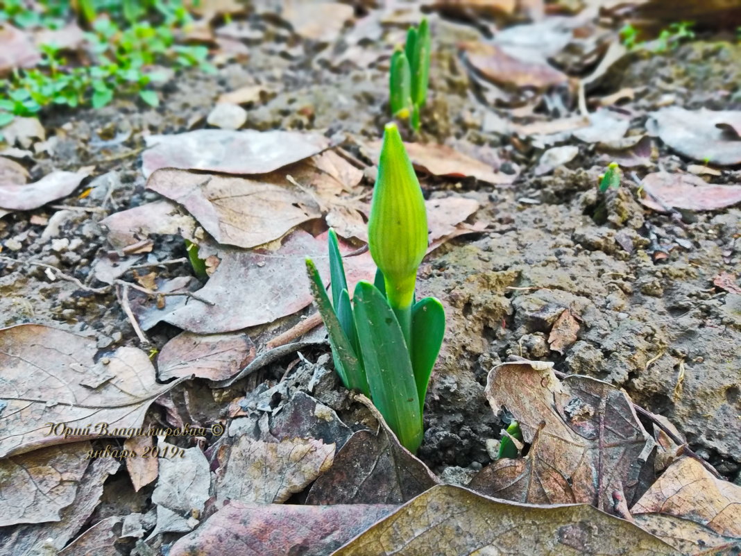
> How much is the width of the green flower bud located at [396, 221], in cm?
Probably around 1.7 cm.
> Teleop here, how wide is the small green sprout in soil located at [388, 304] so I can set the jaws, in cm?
Around 3.8 cm across.
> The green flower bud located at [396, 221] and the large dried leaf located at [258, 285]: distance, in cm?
Looks like 10.5 cm.
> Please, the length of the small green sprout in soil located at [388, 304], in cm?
It measures roughly 9.7 cm.
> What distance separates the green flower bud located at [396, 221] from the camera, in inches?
That's 9.2 in.
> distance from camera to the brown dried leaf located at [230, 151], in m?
About 0.386 m.
